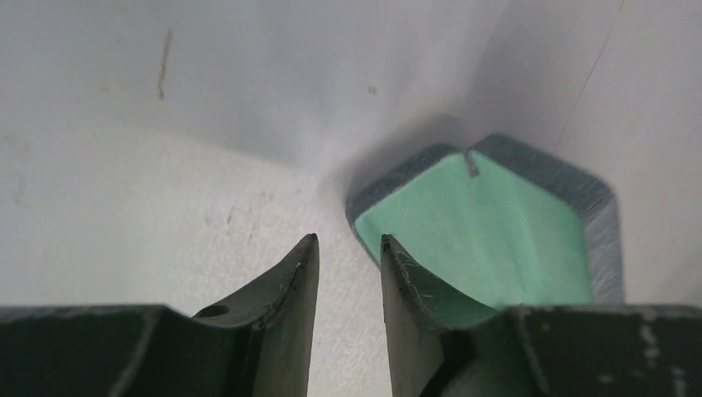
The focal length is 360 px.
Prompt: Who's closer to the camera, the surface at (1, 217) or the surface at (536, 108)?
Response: The surface at (1, 217).

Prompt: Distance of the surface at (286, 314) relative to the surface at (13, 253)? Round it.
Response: 15 cm.

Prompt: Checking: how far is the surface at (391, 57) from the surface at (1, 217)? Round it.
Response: 17 cm.

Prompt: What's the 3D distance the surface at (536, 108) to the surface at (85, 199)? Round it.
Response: 22 cm.

